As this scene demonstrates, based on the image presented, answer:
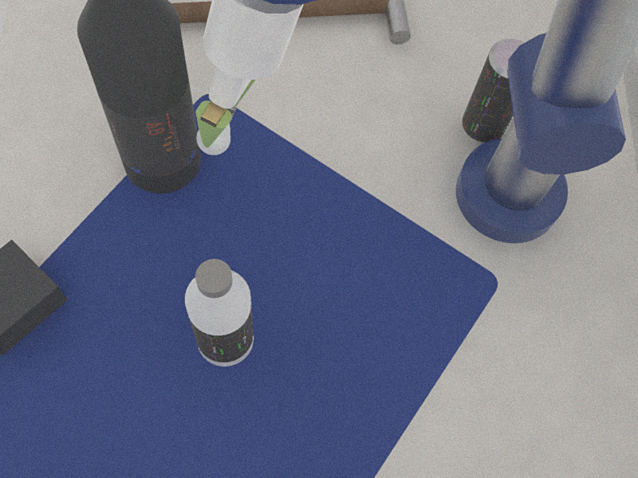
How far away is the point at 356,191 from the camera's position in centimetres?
88.3

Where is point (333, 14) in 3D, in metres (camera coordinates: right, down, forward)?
(0.019, -0.282, 0.973)

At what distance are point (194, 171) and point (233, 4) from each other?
12.46 inches

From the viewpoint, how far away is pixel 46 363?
78.3cm

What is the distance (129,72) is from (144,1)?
6.2 centimetres

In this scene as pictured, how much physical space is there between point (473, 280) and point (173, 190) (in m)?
0.347

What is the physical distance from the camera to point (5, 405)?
2.505ft

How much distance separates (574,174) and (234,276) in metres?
0.455

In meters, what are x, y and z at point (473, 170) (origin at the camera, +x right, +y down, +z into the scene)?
(0.172, -0.077, 0.864)

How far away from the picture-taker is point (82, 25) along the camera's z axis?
2.150 feet

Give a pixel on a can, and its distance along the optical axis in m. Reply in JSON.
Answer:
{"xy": [491, 95], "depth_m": 0.837}

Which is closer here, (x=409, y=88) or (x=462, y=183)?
(x=462, y=183)

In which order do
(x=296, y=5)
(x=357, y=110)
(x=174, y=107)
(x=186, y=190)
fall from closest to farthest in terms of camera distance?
1. (x=296, y=5)
2. (x=174, y=107)
3. (x=186, y=190)
4. (x=357, y=110)

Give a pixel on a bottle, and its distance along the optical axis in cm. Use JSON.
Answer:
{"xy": [220, 313], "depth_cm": 66.4}

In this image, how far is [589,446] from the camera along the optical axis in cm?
78.1

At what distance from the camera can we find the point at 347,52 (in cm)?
96.3

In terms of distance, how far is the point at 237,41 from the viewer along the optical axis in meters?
0.602

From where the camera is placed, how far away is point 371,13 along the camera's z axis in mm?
978

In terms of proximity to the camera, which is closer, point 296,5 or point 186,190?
point 296,5
